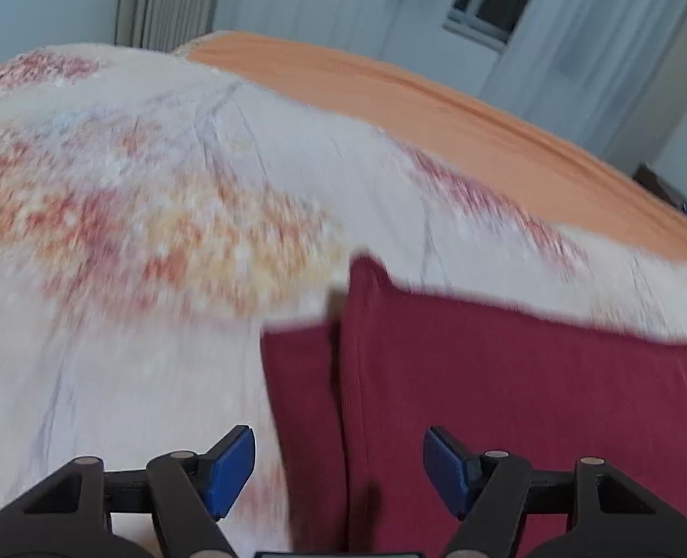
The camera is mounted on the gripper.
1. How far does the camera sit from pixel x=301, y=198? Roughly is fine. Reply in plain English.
The estimated depth of pixel x=301, y=198 from the camera is 31 cm.
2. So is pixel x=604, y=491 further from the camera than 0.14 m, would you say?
No
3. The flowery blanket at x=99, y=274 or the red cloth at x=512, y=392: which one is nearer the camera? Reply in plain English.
Between the flowery blanket at x=99, y=274 and the red cloth at x=512, y=392, the one more in the foreground is the flowery blanket.
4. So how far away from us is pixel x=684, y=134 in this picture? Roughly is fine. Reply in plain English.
Relative to the camera, pixel x=684, y=134 sits at a depth of 192 cm.
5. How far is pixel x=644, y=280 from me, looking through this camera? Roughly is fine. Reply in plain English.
Pixel x=644, y=280 is at a depth of 48 cm.
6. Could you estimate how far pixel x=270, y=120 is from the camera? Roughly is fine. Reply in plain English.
The range from the camera to pixel x=270, y=120 is 35 cm.
